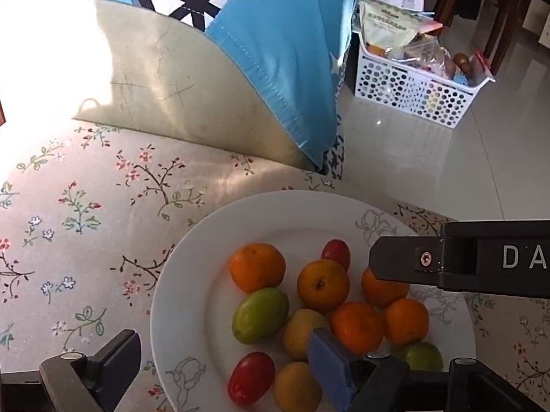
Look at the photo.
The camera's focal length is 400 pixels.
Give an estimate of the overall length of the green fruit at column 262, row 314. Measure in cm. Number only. 3.5
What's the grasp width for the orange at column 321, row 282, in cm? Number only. 3.0
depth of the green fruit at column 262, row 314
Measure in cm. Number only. 21.2
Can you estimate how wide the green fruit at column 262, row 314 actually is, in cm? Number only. 2.5
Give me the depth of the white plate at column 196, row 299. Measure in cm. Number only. 23.3
